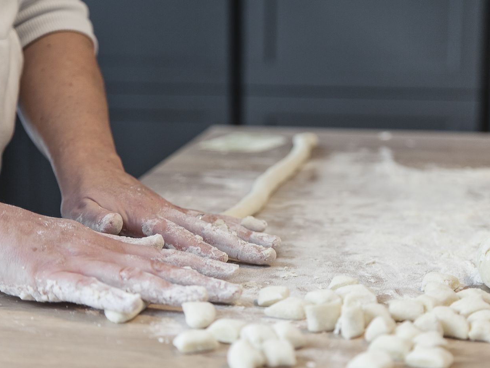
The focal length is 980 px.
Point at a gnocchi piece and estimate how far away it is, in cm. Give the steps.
Pixel: (370, 365)
Endpoints: (346, 366), (392, 363)
Size in the image = √((392 - 346)² + (366 - 363)²) = 46 px
Physical size ≈ 3.1 cm
Distance from the camera = focal length · physical size / size in the image = 980 · 3.1 / 46 = 66.0 cm
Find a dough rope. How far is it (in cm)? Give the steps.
Pixel: (274, 177)
Endpoints: (235, 217), (315, 134)
Size in the image = √((315 - 235)² + (217 - 134)²) = 115 px
Physical size ≈ 12.5 cm
Distance from the camera = focal length · physical size / size in the image = 980 · 12.5 / 115 = 106.5 cm
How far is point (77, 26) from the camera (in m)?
1.012
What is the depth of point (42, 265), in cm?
71.8
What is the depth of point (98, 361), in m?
0.660
